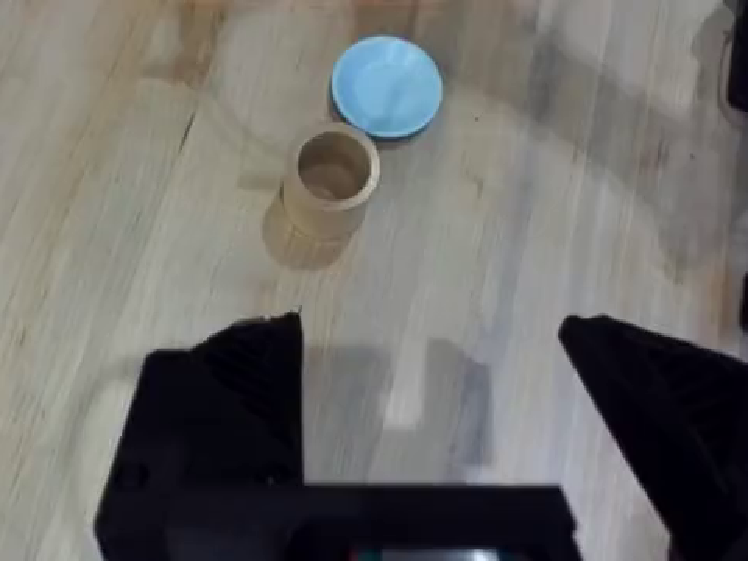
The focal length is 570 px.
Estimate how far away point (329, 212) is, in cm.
33.7
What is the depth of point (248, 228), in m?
0.386
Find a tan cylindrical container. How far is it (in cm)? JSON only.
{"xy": [334, 169], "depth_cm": 37.9}
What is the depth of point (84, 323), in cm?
36.6
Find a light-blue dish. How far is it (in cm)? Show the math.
Location: (387, 84)
Opposite edges: (340, 59), (433, 113)
Size in the image = √((433 − 340)² + (113 − 59)²) = 108 px
True size ≈ 7.7 cm
Distance = focal length × true size / size in the image = 570 × 7.7 / 108 = 40.6 cm
